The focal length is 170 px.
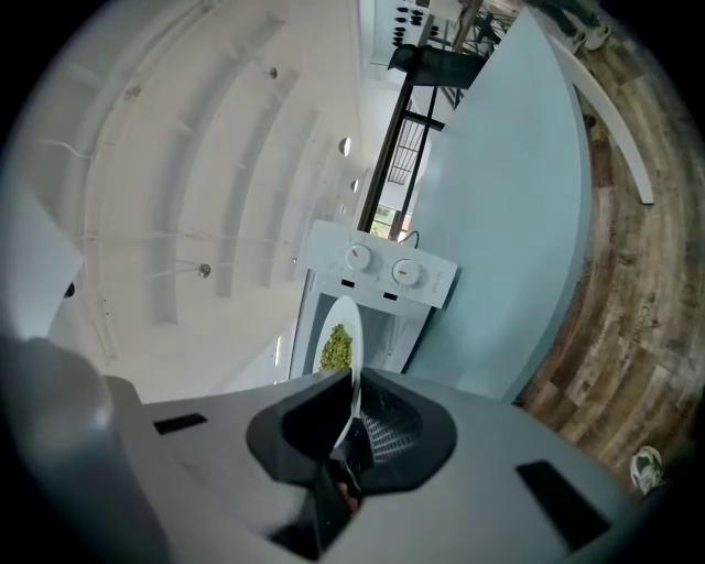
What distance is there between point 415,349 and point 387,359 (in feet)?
0.220

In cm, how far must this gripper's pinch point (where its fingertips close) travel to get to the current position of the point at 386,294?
20.5

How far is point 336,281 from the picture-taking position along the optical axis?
29.6 cm

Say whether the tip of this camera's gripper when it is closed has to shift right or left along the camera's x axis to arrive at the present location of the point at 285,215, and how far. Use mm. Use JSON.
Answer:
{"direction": "left", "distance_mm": 1825}

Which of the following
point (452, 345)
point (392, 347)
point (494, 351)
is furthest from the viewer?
point (392, 347)

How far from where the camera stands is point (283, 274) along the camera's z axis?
4.726 meters

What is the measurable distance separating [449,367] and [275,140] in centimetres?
468.5

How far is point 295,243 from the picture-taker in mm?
4744

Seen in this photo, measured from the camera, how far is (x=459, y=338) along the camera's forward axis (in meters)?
0.217

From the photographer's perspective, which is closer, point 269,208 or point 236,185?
point 236,185

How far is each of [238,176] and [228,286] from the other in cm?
223.5

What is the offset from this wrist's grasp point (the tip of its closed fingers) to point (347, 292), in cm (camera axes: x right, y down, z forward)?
(-0.7, -3.9, 19.2)

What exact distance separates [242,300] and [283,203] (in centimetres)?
265.7

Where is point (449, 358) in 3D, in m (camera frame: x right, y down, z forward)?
(0.145, 0.113, 0.223)

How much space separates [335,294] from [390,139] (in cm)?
110.0

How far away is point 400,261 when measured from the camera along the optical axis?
24.6 cm

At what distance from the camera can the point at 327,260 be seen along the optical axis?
0.257 metres

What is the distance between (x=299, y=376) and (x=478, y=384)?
0.351m

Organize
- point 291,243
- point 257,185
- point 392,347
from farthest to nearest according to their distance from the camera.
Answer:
point 291,243, point 257,185, point 392,347

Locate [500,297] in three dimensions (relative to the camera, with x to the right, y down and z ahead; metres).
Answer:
(0.175, 0.016, 0.162)

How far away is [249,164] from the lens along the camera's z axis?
2.559 m

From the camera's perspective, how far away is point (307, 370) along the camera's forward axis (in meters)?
0.355

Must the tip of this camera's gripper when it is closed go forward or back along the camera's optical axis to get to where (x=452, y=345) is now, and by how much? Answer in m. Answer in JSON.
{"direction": "forward", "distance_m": 0.124}

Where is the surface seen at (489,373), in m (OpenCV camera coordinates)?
(0.149, 0.099, 0.142)

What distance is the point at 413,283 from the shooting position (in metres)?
0.244

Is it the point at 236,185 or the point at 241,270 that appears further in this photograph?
the point at 241,270

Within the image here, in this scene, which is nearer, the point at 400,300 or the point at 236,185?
the point at 400,300
